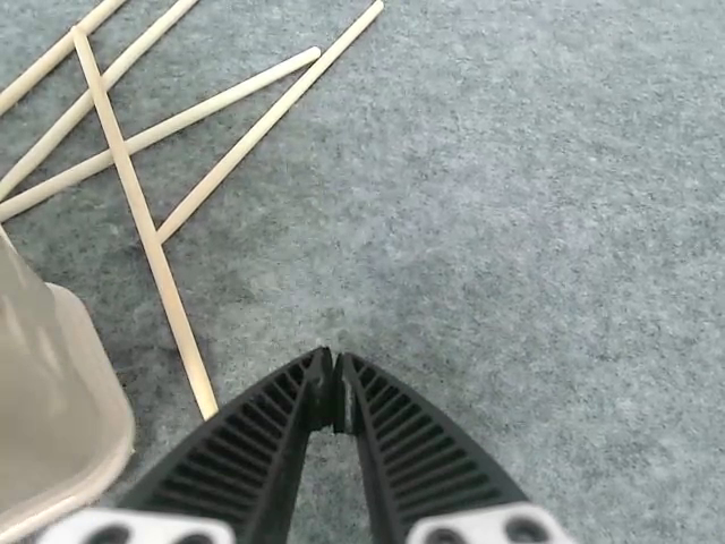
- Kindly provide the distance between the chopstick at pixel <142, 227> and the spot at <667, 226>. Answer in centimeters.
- 22.7 cm or so.
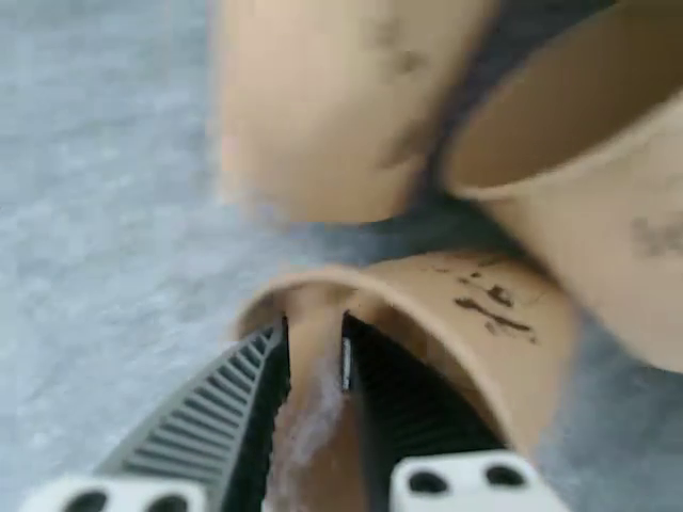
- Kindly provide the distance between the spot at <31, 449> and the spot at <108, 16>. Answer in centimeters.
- 18.5 cm or so.
